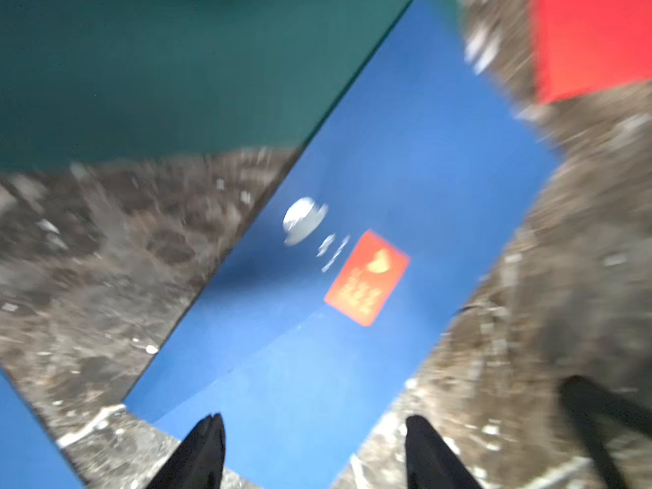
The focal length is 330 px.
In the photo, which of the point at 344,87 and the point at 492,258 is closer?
the point at 344,87

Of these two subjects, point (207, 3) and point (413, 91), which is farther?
point (413, 91)

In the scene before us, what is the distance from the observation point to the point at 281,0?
0.145 metres

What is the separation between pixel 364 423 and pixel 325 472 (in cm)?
3.2

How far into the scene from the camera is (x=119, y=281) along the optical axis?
5.61 inches

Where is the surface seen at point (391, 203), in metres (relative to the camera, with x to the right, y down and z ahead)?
(0.032, -0.019, 0.168)

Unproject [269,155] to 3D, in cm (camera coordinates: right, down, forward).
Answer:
(-2.7, -3.9, 15.2)

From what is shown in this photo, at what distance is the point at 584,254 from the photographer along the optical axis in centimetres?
20.0

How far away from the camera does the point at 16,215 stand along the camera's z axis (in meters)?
0.130

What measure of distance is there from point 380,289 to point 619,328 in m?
0.157

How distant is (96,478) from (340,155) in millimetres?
184

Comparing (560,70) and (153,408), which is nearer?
(153,408)

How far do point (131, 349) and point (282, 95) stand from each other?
0.425ft

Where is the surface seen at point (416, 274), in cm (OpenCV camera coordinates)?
(4.6, 1.5, 17.6)

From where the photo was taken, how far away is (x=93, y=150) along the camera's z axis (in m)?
0.134

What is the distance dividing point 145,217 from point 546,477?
26.9 centimetres

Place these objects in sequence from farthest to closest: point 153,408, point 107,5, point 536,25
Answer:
point 536,25, point 153,408, point 107,5

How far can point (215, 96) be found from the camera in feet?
0.469

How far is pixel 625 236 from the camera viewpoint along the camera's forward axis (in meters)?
0.205

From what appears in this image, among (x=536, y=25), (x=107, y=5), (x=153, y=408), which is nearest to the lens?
(x=107, y=5)

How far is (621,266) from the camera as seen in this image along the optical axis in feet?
0.678

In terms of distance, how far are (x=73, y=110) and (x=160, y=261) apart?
0.068 metres

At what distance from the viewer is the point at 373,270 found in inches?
6.70
